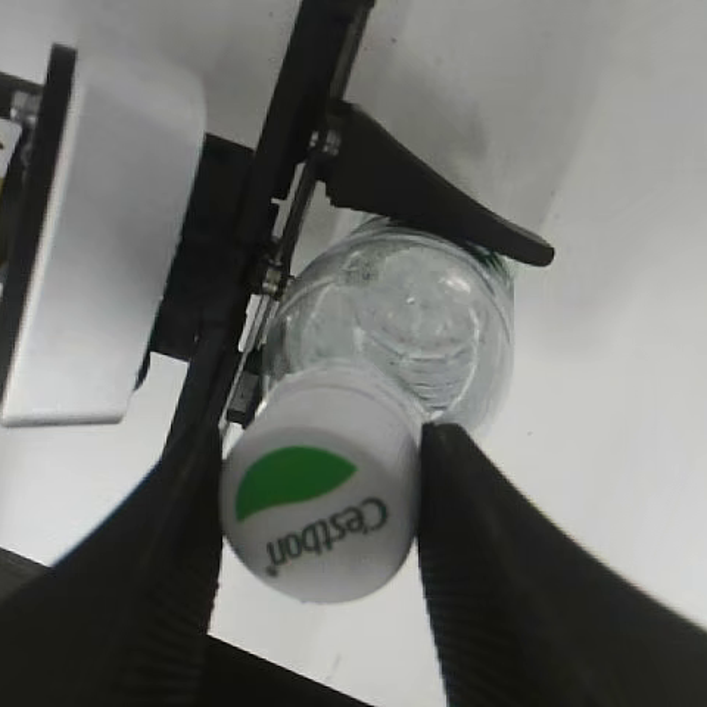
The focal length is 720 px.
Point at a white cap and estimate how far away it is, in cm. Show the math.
Location: (320, 503)
Endpoints: (315, 603), (324, 366)
Apparent size = √((324 − 315)² + (603 − 366)²) = 237 px
Actual size ≈ 3.9 cm
Depth = focal length × actual size ÷ apparent size = 720 × 3.9 ÷ 237 = 11.8 cm
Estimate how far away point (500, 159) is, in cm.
25.8
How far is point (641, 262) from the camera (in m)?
0.257
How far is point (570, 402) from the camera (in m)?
0.277
